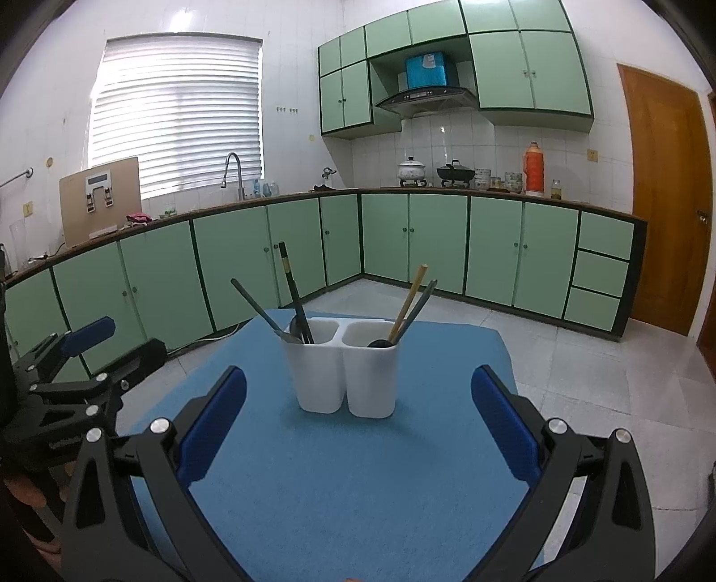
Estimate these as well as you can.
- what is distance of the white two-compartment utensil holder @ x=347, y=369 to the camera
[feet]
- 1.1 ft
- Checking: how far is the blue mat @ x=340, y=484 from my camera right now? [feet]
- 0.9 ft
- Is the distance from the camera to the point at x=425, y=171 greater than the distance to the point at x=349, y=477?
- yep
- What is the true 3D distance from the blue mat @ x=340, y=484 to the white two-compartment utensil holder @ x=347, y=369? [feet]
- 0.5 ft
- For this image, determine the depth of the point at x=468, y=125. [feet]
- 6.1 ft
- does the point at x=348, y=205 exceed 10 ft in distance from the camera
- nope
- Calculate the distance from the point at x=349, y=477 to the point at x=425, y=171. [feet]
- 8.1 ft
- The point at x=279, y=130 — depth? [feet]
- 6.7 ft
